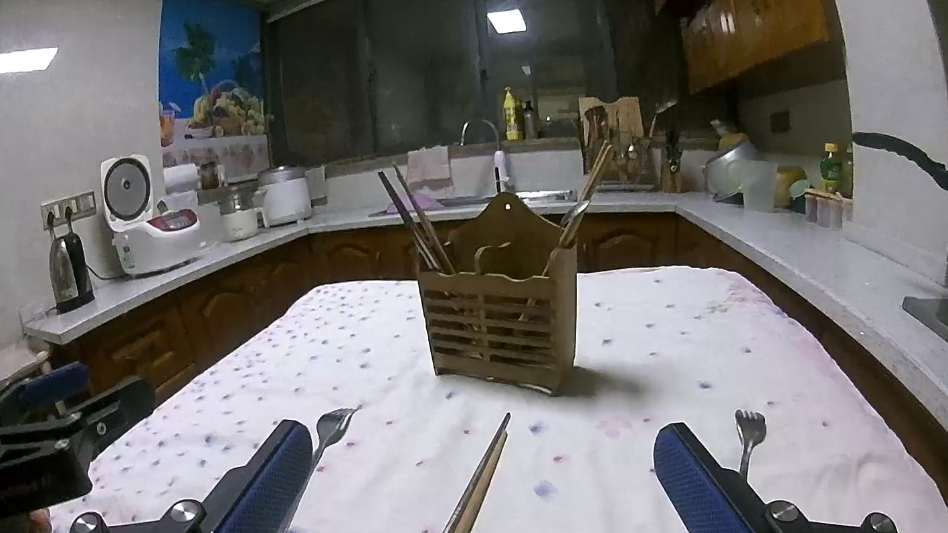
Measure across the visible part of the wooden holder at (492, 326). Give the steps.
True size ≈ 18.6 cm
Opposite edges: (496, 196), (496, 380)
Size in pixels = 380 - 196 = 184 px
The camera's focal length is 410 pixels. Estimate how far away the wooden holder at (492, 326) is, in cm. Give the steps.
Depth = focal length * true size / size in pixels = 410 * 18.6 / 184 = 41.4 cm
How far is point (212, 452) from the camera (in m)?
0.31
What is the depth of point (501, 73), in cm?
186.2
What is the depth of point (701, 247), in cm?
100.1
